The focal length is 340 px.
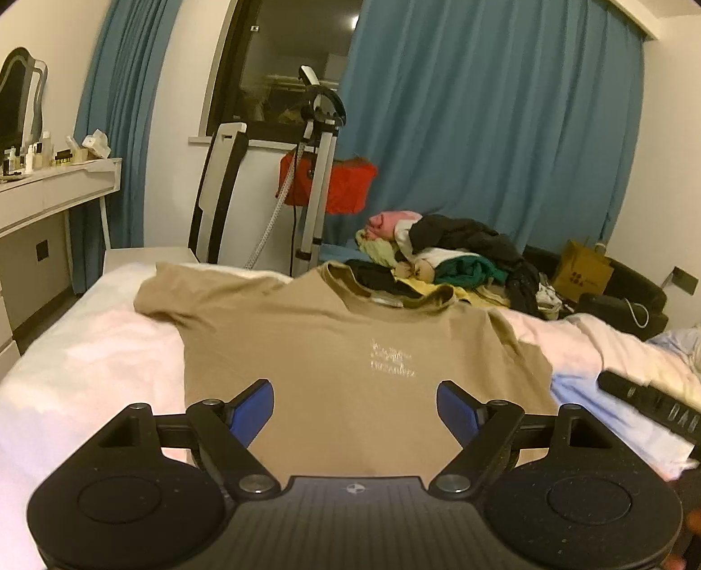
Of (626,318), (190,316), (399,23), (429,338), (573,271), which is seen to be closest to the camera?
(190,316)

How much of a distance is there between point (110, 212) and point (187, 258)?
677 mm

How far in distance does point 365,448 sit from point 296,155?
952 millimetres

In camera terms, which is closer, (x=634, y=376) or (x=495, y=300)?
(x=634, y=376)

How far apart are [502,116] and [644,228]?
1019 millimetres

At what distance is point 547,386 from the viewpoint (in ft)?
1.43

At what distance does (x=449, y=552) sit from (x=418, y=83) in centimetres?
161.5

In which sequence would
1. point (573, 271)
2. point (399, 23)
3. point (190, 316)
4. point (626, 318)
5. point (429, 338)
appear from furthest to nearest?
point (573, 271) > point (399, 23) > point (626, 318) > point (429, 338) > point (190, 316)

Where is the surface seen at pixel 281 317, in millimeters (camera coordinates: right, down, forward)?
(-94, 43, 450)

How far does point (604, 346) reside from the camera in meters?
0.57

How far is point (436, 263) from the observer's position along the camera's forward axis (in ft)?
3.90

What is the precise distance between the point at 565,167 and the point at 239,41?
72.16 inches

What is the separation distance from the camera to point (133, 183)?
53.48 inches

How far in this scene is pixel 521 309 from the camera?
3.753 feet

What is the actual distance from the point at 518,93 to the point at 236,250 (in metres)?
1.63

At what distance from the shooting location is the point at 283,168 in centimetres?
119.7

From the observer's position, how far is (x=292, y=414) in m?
0.31

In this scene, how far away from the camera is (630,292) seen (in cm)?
124.6

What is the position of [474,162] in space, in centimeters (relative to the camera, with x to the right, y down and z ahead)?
(58.4, -58.8, 145.4)

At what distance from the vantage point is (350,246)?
1.42 m

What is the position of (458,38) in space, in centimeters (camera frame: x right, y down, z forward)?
(50.0, -119.0, 122.7)

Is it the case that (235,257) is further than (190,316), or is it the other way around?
(235,257)

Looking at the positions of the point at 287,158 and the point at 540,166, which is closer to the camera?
the point at 287,158
